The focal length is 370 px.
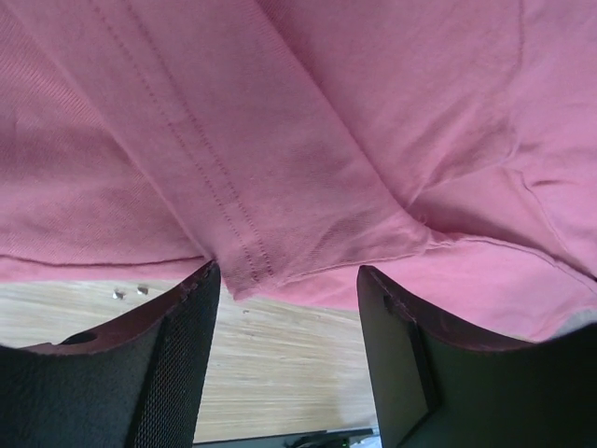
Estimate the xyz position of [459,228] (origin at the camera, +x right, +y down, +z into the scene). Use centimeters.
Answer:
(9.0, 0.1, 20.5)

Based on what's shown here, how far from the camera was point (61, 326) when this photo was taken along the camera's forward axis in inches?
7.10

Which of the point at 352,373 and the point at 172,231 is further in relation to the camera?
the point at 352,373

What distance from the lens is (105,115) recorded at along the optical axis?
0.333 feet

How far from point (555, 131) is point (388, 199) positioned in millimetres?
89

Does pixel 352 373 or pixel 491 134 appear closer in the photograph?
pixel 491 134

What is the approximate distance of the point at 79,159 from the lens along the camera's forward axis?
4.25 inches

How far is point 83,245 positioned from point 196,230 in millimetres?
39

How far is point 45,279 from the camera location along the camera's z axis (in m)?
0.132

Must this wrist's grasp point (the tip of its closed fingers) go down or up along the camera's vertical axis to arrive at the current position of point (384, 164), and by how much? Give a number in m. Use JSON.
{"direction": "up", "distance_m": 0.044}

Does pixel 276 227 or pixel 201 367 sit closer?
pixel 201 367

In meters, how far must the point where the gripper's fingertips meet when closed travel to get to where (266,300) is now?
0.075

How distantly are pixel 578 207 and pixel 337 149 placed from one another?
18.4 cm

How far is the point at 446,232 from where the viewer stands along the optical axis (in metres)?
0.200

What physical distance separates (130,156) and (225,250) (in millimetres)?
51

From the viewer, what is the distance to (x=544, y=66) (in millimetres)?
140

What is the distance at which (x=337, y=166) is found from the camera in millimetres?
137

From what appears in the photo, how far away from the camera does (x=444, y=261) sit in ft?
0.757

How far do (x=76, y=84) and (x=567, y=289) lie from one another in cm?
41.7

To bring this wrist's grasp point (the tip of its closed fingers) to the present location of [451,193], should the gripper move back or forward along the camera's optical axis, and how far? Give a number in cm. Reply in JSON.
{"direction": "forward", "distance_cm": 3.5}

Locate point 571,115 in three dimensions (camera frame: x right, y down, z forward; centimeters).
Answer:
(12.3, -5.0, 16.4)

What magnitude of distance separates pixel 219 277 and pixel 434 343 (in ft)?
0.326

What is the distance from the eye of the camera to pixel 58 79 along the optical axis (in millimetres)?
94

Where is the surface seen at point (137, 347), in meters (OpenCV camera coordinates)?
(-0.031, 0.024, 0.070)

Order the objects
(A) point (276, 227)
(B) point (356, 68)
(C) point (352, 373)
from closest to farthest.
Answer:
1. (B) point (356, 68)
2. (A) point (276, 227)
3. (C) point (352, 373)

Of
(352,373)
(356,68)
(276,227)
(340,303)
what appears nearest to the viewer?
(356,68)

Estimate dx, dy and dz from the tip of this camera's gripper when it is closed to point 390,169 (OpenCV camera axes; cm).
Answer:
(4.2, -4.2, 0.6)
